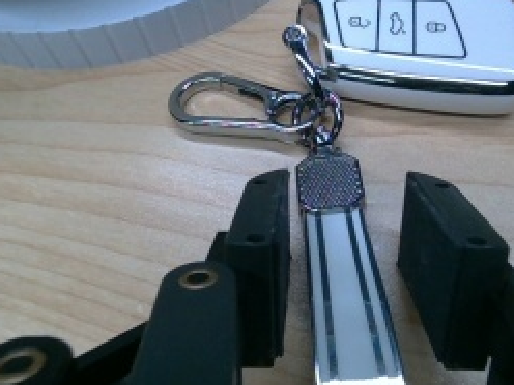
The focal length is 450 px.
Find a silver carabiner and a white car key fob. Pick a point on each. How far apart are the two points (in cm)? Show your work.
Silver carabiner: pixel (291, 104), depth ≈ 13.2 cm
White car key fob: pixel (421, 48), depth ≈ 12.4 cm
Gap in the image plane ≈ 3.9 cm
Depth gap = 13.2 - 12.4 = 0.8 cm
Straight-line distance = sqrt(gap in the image plane^2 + depth gap^2) = sqrt(3.9^2 + 0.8^2) = 4.0 cm
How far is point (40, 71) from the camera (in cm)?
15.0
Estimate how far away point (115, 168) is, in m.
0.128
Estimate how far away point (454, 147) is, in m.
0.126
